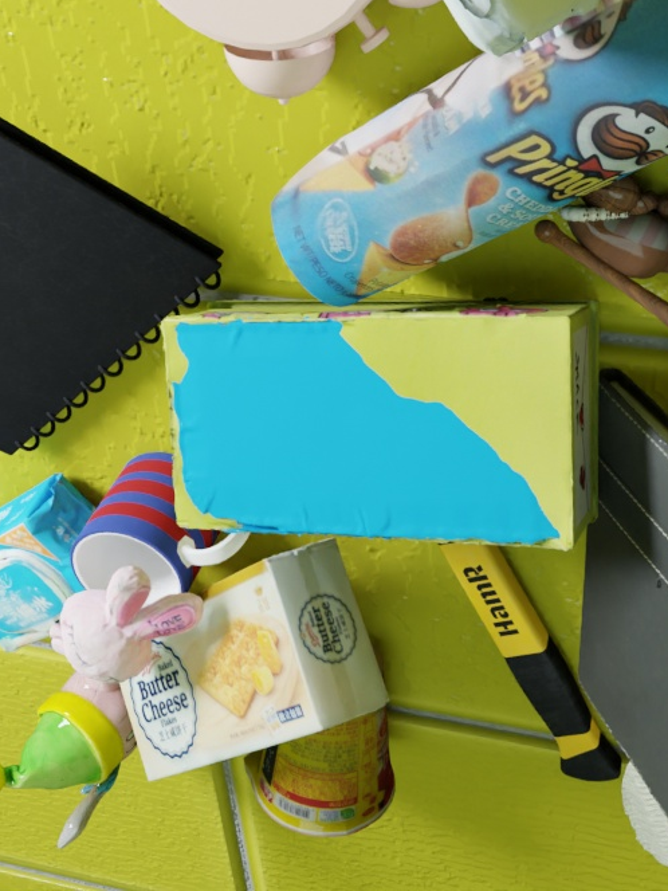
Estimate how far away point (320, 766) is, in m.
0.79
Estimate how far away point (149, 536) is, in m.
0.73
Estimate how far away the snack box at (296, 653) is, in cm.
78.1
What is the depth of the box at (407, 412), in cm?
64.5
